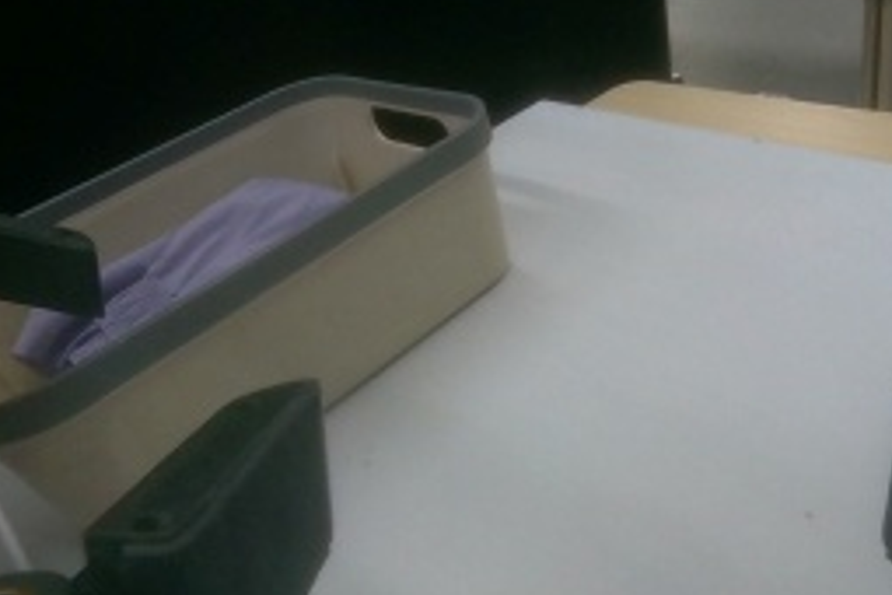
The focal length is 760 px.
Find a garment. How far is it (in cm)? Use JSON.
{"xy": [274, 208], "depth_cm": 46.4}
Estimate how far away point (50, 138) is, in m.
0.949
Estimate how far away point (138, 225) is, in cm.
44.3
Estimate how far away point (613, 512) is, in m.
0.282
